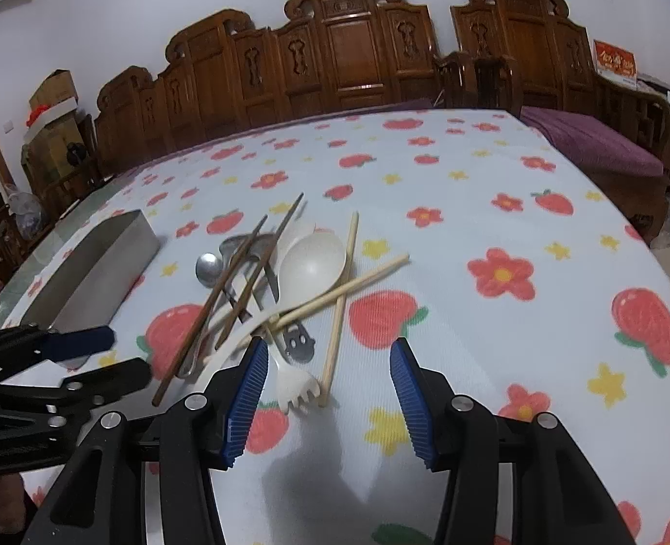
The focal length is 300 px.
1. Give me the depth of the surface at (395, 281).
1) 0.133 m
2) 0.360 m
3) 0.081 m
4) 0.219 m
4)
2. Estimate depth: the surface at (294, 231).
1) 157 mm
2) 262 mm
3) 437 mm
2)
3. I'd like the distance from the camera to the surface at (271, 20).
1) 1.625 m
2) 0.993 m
2)
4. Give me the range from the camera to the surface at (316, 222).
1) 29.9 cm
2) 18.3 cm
1)
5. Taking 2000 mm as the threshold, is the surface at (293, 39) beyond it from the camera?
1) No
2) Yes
1)
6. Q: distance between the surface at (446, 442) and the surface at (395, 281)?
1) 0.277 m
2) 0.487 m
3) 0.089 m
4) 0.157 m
4)
